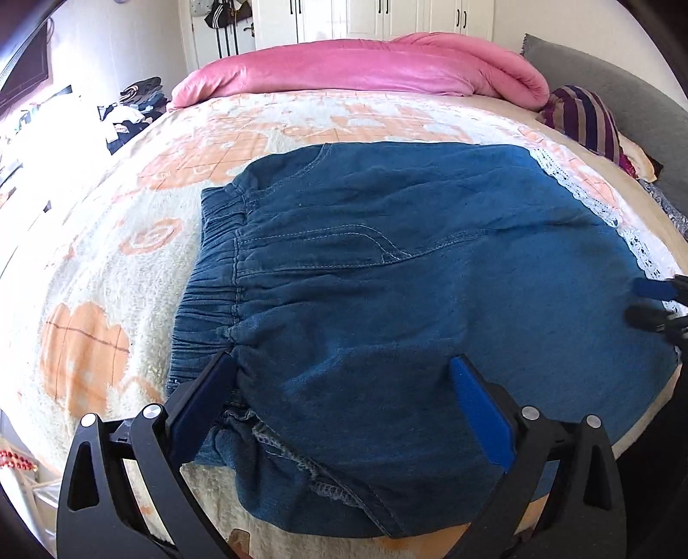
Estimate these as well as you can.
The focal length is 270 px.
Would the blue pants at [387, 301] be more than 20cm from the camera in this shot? nope
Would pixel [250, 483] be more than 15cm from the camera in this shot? nope
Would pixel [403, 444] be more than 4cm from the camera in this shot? yep
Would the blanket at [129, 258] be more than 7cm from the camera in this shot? yep
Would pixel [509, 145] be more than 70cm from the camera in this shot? nope
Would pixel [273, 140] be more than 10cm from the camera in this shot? yep
